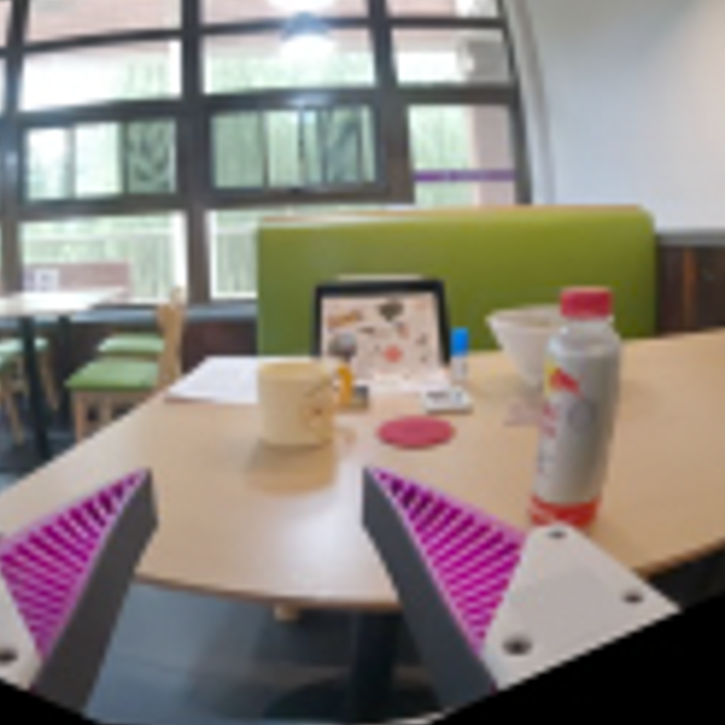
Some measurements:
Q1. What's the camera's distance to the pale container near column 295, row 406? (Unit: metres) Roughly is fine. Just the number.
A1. 0.5

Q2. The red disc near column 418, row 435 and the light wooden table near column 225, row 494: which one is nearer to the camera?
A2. light wooden table

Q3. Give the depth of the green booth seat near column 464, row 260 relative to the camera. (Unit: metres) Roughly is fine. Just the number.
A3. 1.4

